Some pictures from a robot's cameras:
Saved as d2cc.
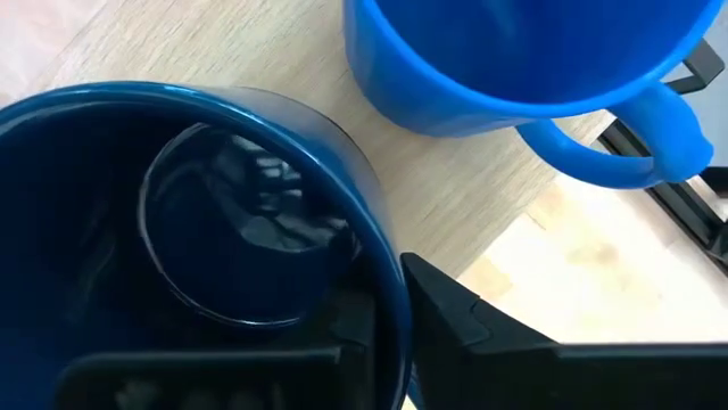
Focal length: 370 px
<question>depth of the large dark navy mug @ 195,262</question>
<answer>0.145 meters</answer>
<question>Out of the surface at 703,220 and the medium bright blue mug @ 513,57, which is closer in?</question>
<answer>the medium bright blue mug @ 513,57</answer>
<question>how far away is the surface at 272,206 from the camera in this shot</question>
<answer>0.142 meters</answer>
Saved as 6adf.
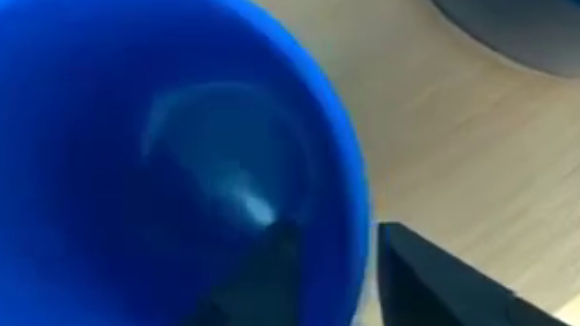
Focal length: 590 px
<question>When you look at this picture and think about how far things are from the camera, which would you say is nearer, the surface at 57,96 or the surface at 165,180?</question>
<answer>the surface at 57,96</answer>
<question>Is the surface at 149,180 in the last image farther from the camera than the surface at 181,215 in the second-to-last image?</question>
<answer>yes</answer>
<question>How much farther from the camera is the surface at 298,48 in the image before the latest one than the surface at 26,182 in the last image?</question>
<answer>0.030 meters</answer>
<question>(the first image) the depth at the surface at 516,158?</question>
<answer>0.175 meters</answer>
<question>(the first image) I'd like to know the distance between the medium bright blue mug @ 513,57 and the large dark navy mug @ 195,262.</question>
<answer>0.156 meters</answer>
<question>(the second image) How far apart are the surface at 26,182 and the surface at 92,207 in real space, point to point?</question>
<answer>0.025 meters</answer>
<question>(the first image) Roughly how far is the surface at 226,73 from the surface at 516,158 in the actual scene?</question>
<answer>0.140 meters</answer>
